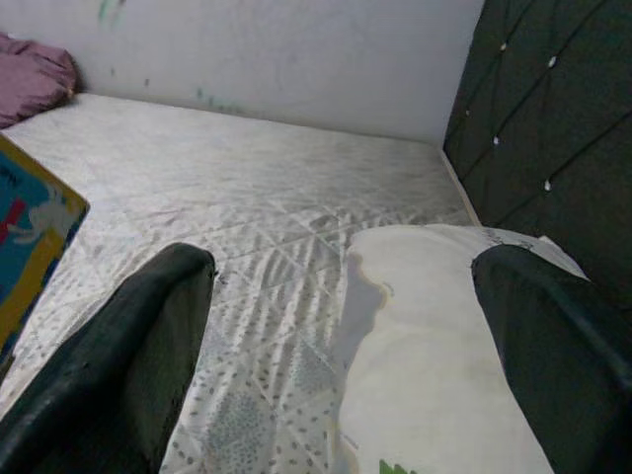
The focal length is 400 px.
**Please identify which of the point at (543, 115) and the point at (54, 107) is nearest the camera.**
the point at (543, 115)

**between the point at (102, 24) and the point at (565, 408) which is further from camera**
the point at (102, 24)

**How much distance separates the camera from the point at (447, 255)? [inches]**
around 19.4 inches

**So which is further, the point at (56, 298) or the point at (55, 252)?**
the point at (56, 298)

